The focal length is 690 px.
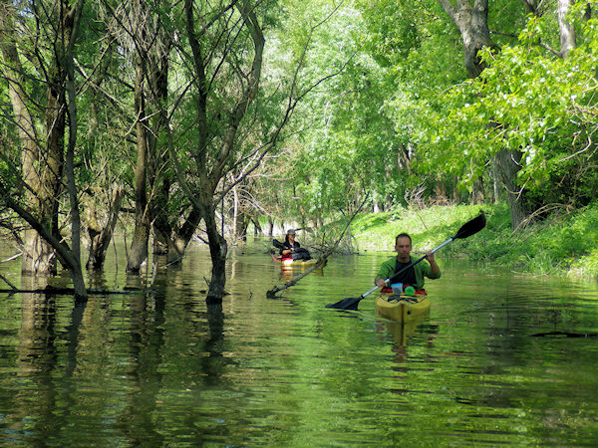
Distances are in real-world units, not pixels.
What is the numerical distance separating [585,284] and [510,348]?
302 inches

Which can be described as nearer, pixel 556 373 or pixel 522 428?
pixel 522 428

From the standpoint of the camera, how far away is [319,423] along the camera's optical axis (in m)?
4.50

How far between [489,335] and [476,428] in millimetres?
4275

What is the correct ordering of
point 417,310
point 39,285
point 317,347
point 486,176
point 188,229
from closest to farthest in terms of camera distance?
point 317,347, point 417,310, point 39,285, point 188,229, point 486,176

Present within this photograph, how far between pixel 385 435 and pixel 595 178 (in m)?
16.5

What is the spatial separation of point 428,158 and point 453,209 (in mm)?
12077

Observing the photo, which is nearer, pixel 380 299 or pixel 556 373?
pixel 556 373

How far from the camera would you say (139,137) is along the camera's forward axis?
47.9ft

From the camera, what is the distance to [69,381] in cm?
555

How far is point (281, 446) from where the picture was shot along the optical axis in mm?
4035

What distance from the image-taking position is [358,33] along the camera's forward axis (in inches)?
1241

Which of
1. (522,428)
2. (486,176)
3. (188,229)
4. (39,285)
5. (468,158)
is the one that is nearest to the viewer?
(522,428)

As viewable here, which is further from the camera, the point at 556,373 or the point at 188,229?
the point at 188,229

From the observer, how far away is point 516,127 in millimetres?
14633

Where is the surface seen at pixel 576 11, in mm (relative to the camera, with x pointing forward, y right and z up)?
(13539, 5453, 4181)

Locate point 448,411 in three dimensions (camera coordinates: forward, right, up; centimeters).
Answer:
(480, 104, -131)

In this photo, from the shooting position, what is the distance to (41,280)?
13930 millimetres

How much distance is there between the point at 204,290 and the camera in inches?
534

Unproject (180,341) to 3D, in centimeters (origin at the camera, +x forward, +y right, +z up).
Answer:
(773, -132, -132)

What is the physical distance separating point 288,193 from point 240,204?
59.6ft

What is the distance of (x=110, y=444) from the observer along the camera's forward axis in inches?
157

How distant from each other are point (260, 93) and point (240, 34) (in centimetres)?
253
